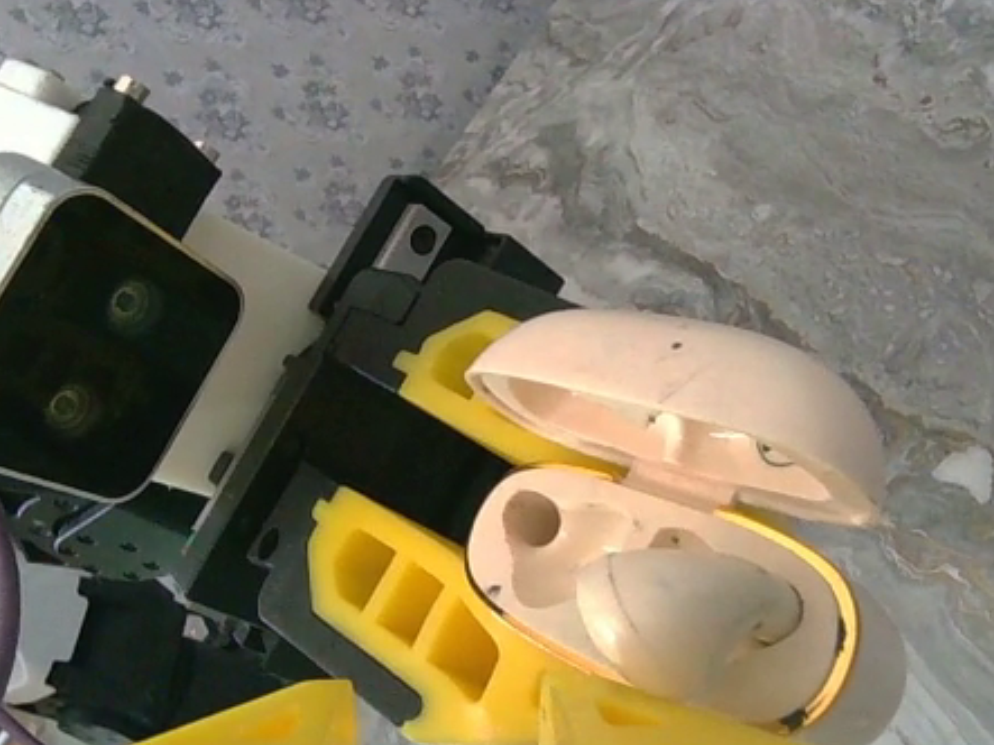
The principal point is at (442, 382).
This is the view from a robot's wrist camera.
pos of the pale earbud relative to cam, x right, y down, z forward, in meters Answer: (0.023, 0.023, 0.089)
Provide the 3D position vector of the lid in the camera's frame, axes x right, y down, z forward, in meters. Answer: (0.027, 0.003, 0.086)
